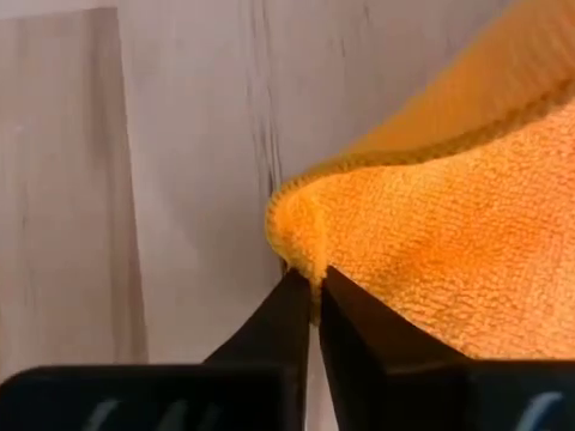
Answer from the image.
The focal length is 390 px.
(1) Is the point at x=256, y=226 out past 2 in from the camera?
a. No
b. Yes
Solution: b
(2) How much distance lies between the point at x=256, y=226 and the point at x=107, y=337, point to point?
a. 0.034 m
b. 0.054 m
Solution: b
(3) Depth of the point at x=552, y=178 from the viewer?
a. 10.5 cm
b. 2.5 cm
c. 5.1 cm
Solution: a
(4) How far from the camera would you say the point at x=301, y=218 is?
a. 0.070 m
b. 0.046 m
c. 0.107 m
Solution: c
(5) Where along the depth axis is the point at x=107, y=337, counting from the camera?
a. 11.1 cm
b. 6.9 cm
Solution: a
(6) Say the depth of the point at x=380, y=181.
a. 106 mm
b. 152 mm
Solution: a
